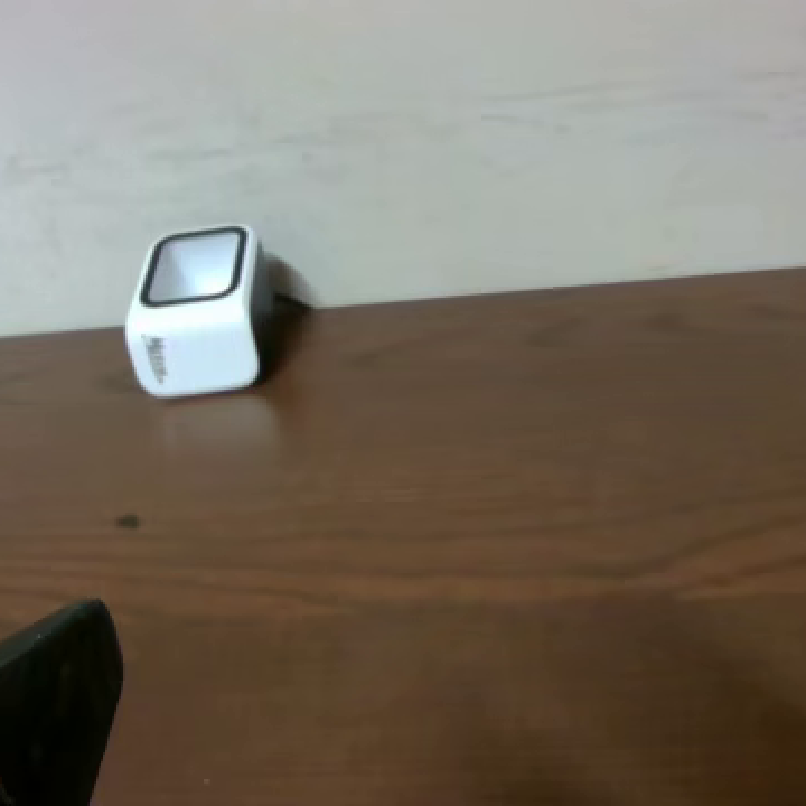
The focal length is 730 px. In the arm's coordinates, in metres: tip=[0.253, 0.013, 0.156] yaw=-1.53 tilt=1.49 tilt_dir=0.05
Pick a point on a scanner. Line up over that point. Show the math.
Scanner: at (195, 312)
Where the gripper would land: below the picture
Gap right in the picture ≈ -0.205 m
Gap up in the picture ≈ 0.391 m
Picture right, in the arm's axes = (cos(yaw), sin(yaw)) = (cos(-1.53), sin(-1.53)) = (0.041, -0.999)
Picture up, in the arm's axes = (-sin(yaw), cos(yaw)) = (0.999, 0.041)
Move = gap right × picture right + gap up × picture up = -0.205 × (0.041, -0.999) + 0.391 × (0.999, 0.041) = (0.382, 0.221) m
Target = tip + move = (0.253, 0.013) + (0.382, 0.221) = (0.635, 0.234) m
Length of the move = √(0.382² + 0.221²) = 0.441 m
Lined up to begin with (within 0.02 m)? 0.441 ≥ 0.02, so no
